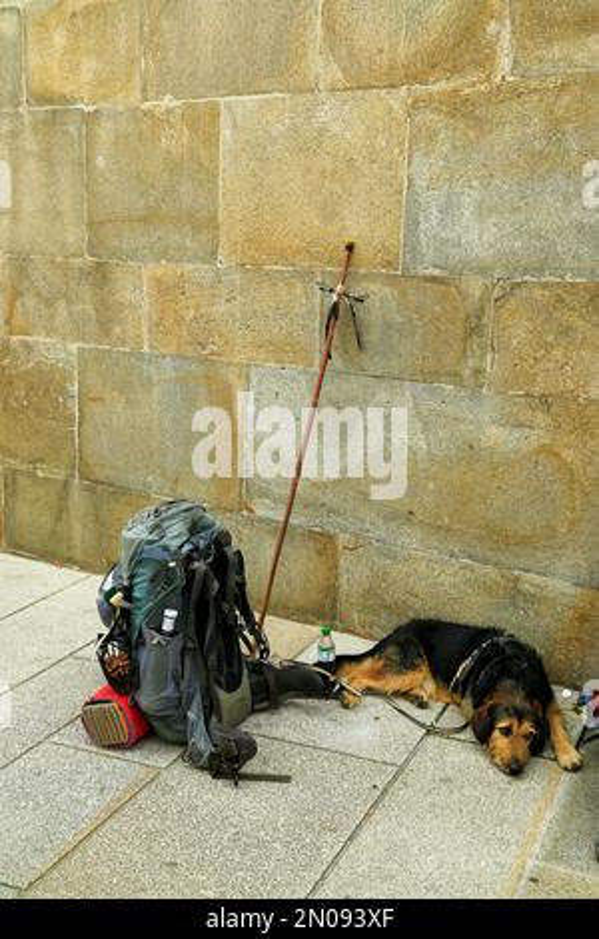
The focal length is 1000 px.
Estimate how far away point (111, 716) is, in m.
4.191
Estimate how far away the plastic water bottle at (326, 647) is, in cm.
487.9
